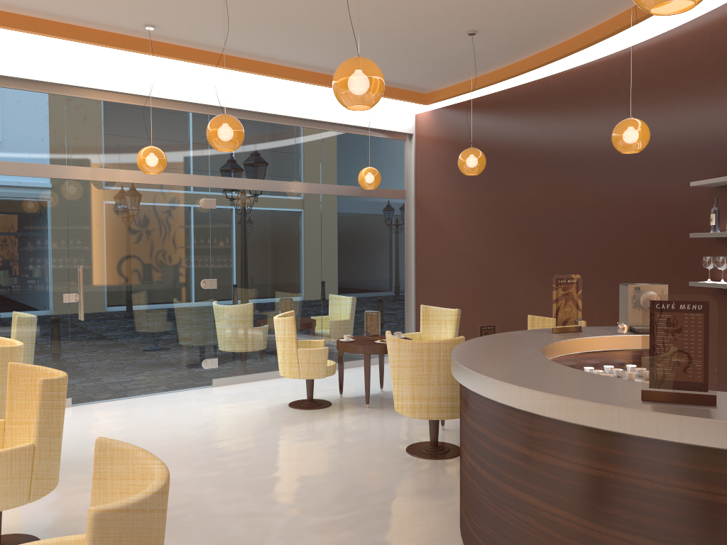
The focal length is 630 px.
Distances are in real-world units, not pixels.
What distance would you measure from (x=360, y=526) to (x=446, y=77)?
6.24 m

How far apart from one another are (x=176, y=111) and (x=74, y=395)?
3474 millimetres

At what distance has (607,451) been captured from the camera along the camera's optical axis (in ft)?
7.99

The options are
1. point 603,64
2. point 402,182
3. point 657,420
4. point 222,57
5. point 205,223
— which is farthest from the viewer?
point 402,182

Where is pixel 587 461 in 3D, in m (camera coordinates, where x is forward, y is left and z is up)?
(2.50, -0.89, -0.75)

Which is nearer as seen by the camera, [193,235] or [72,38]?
[72,38]

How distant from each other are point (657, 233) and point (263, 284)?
4.73 m

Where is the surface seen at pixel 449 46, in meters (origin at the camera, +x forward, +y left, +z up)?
(7.10, -0.97, 2.55)

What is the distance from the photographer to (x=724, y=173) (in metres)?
5.43

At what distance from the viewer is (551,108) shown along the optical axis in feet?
24.8

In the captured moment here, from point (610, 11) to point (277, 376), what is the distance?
5787 millimetres

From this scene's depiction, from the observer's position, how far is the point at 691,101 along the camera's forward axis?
5.79m

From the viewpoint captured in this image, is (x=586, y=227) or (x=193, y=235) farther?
(x=193, y=235)

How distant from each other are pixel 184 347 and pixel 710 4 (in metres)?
6.56

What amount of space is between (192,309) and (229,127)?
11.2 ft

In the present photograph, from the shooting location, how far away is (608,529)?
2.44 metres

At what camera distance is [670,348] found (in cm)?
241

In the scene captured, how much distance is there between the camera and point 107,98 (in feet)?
23.2

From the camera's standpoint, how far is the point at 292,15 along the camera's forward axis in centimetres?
616

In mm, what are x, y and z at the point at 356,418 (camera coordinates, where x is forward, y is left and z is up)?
(6385, 68, -1480)

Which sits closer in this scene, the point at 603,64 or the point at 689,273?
the point at 689,273

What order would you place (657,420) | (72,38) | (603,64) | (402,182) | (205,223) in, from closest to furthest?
(657,420), (72,38), (603,64), (205,223), (402,182)

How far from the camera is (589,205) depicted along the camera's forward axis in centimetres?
708
